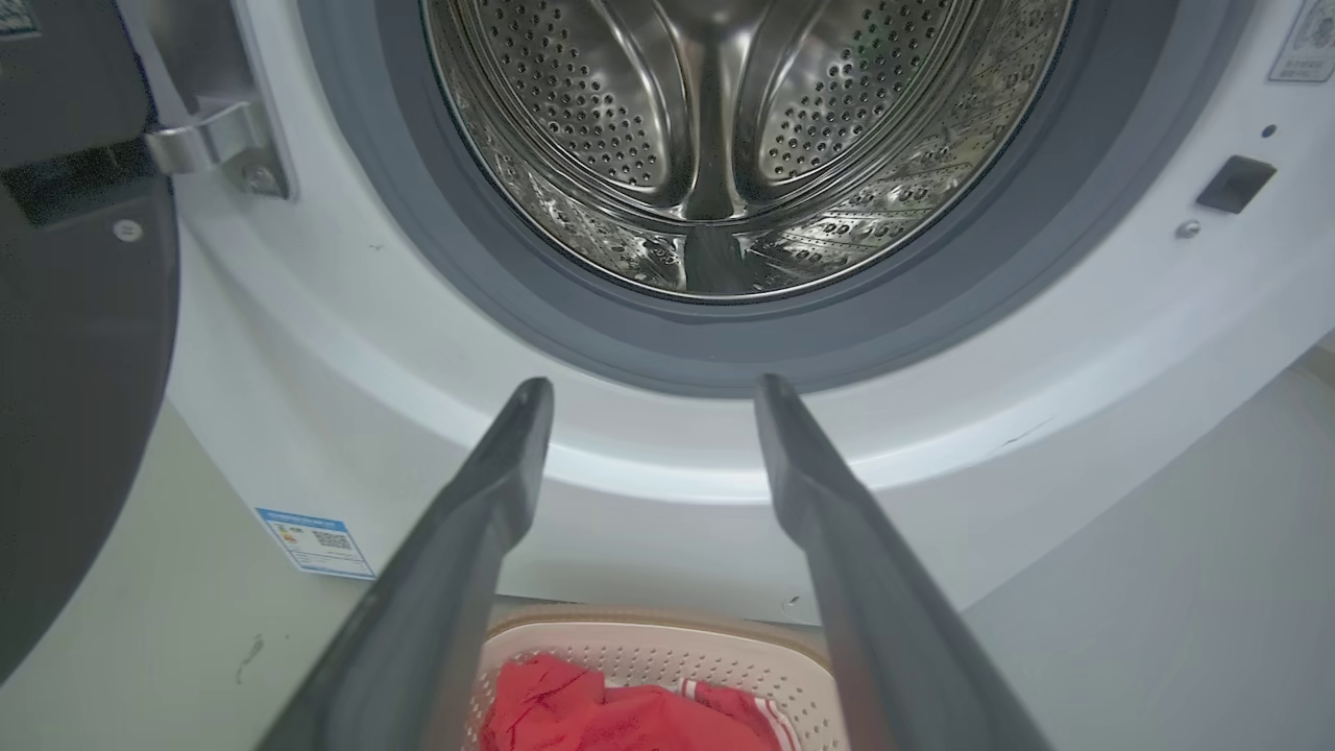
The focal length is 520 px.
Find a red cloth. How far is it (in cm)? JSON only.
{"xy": [554, 712], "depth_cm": 34.8}
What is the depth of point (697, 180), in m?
0.612
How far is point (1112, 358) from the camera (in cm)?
26.5
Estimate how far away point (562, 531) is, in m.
0.379
